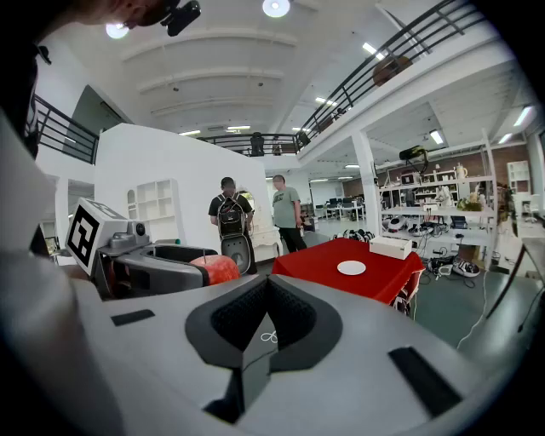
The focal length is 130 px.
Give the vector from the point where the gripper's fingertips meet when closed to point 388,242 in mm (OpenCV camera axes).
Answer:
(742, 120, 534)

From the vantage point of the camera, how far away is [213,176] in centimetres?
225.9

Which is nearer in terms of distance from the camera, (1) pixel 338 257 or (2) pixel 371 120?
(1) pixel 338 257

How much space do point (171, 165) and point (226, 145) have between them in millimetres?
2773

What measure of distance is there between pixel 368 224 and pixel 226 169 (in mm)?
3046

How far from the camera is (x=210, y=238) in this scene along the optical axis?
2.25m

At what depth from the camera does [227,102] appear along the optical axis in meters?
4.54

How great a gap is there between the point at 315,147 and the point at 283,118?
9.736ft

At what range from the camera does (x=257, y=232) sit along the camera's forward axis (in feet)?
6.91

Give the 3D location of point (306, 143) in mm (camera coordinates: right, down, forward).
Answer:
(1260, -2580, 4229)

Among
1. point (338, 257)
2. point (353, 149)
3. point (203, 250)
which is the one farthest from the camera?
point (353, 149)

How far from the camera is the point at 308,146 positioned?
11.753 ft

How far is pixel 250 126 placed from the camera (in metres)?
6.36

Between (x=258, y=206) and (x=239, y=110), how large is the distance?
19.138 ft

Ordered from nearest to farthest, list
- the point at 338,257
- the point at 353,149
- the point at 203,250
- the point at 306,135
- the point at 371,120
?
the point at 203,250, the point at 338,257, the point at 371,120, the point at 353,149, the point at 306,135

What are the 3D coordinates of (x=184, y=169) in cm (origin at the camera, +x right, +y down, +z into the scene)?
(-164.8, -86.2, 207.8)

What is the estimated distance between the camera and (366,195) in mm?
2215

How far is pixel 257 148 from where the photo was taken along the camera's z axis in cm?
431.5

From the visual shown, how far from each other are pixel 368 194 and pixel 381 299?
2418mm

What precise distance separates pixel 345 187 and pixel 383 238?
7188mm

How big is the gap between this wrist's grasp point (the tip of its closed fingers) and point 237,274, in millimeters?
70

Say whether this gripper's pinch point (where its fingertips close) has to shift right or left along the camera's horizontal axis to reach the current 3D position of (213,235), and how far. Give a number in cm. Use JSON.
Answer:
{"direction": "left", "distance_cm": 108.6}

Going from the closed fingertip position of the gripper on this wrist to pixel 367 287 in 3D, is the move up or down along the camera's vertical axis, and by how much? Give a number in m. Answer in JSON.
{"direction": "down", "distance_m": 0.265}

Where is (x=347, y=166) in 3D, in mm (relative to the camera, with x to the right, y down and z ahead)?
(2866, -1853, 4365)

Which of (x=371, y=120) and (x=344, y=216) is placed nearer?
(x=371, y=120)

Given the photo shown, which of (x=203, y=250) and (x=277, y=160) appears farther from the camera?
(x=277, y=160)

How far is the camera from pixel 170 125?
482.9 centimetres
